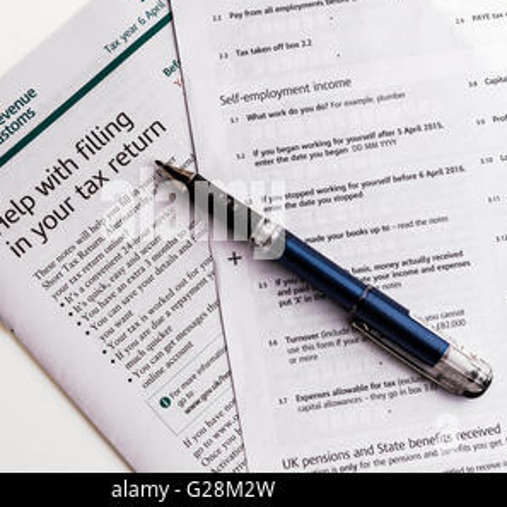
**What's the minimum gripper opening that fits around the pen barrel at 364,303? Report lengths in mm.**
~13 mm

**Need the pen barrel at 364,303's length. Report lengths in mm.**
~68 mm

